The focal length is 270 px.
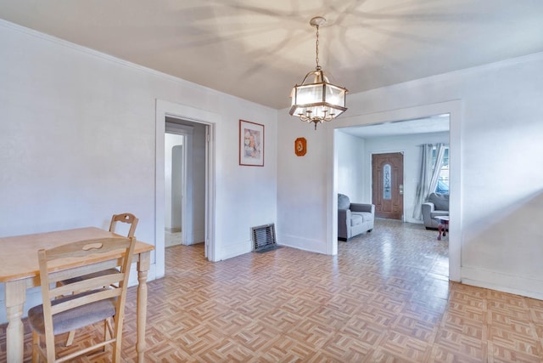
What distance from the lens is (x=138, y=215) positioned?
3.23 m

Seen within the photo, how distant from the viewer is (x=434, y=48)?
2.73m

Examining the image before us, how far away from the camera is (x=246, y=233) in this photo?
466cm

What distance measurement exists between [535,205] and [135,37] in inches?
176

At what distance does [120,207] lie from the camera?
10.0 ft

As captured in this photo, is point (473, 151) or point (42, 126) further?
point (473, 151)

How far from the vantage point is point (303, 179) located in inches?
191

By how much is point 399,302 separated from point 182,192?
4124 millimetres

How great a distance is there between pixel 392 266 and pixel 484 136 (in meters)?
2.05

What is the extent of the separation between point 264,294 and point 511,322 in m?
2.28

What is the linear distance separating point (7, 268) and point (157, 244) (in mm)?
1968

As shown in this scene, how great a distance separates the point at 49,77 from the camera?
2.58 metres

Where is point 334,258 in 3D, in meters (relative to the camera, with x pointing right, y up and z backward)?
(1.02, -1.23, -4.35)

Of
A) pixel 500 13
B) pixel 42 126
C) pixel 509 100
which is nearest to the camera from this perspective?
pixel 500 13

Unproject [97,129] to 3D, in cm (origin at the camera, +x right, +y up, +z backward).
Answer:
(-186, 55, -288)

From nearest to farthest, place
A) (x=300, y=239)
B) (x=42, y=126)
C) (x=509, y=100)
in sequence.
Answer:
(x=42, y=126) → (x=509, y=100) → (x=300, y=239)

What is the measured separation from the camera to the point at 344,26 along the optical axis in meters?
2.33

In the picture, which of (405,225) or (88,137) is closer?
(88,137)

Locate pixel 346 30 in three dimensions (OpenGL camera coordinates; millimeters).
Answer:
(664, 1336, -2387)

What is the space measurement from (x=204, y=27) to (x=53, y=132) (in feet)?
5.81

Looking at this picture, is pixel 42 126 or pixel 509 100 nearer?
pixel 42 126

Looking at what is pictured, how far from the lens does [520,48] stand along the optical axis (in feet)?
8.95

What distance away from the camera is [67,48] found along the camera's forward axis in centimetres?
268
